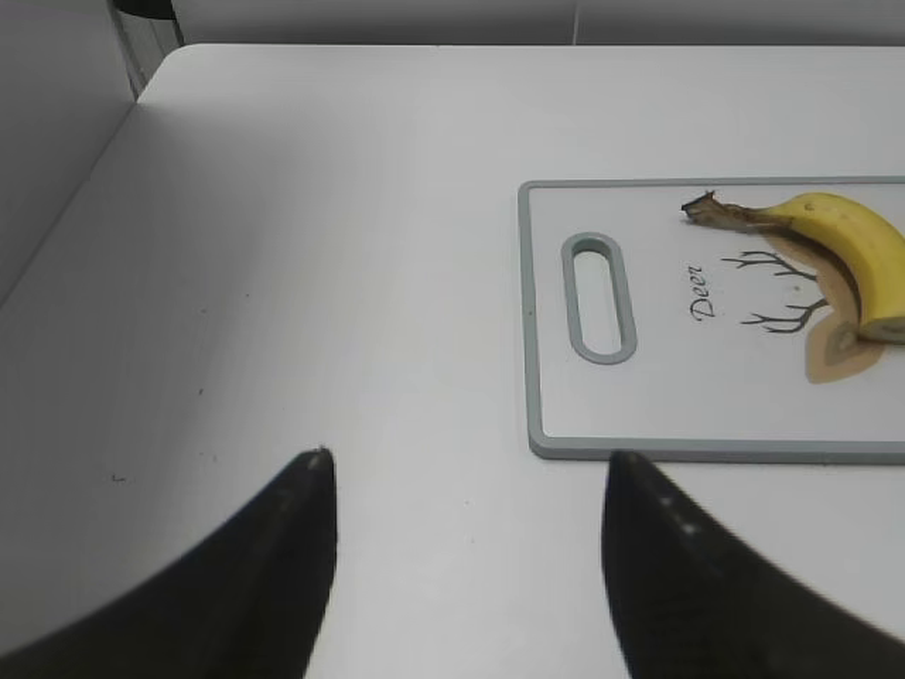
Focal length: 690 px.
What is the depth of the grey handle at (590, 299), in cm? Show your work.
Real size ≈ 4.1 cm
Edges: (565, 304), (628, 293)
Apparent size = sqrt((628 - 565)^2 + (304 - 293)^2) = 64 px
Depth = focal length * real size / apparent size = 690 * 4.1 / 64 = 44.2 cm
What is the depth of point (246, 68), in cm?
64.4
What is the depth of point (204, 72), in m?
0.641
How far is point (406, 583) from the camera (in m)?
0.336
